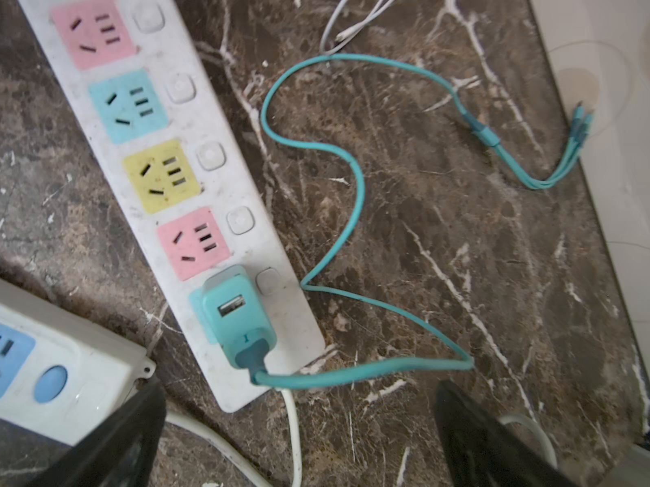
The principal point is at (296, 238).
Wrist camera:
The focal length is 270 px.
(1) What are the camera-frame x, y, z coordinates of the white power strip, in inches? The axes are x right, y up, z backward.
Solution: (-1.7, 1.3, -6.9)
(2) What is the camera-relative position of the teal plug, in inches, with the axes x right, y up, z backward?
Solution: (-1.2, -1.4, -5.1)
